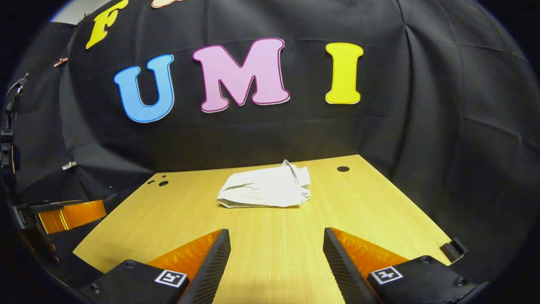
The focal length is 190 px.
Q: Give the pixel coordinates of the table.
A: 274,251
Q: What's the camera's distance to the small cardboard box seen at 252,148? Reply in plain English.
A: The camera can't see the small cardboard box from here.
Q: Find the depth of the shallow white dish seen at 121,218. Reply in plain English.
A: I can't see the shallow white dish here.
